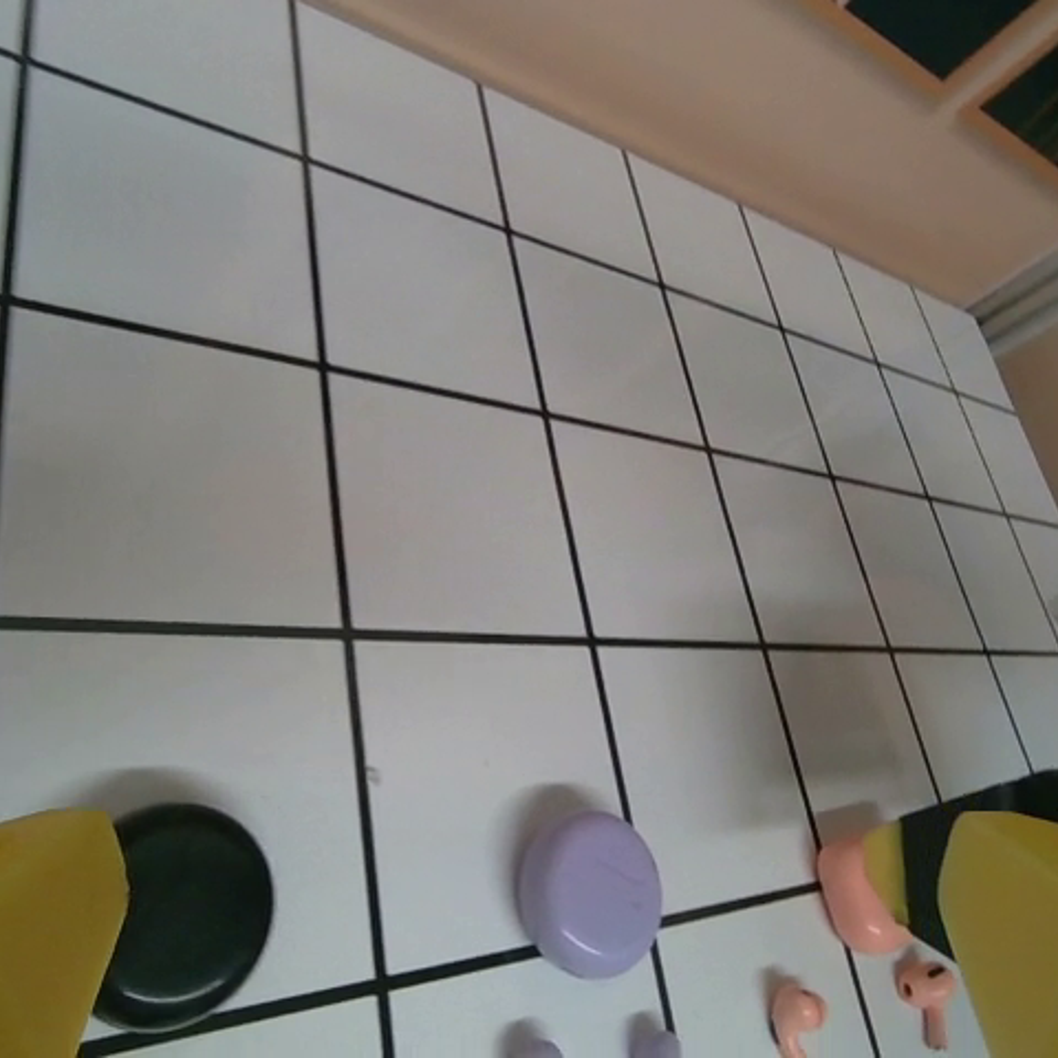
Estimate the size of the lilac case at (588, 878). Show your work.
True size ≈ 4.8 cm
Edge pixels: (588, 810), (588, 977)
Size in the image = 977 − 810 = 167 px
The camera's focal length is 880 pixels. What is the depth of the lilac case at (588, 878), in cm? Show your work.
Distance from the camera = focal length × true size / size in the image = 880 × 4.8 / 167 = 25.3 cm
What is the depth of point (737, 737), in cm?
35.5
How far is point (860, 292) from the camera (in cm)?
61.3
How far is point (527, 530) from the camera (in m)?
0.336
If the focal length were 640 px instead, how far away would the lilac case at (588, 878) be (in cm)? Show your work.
Distance from the camera = focal length × true size / size in the image = 640 × 4.8 / 167 = 18.4 cm
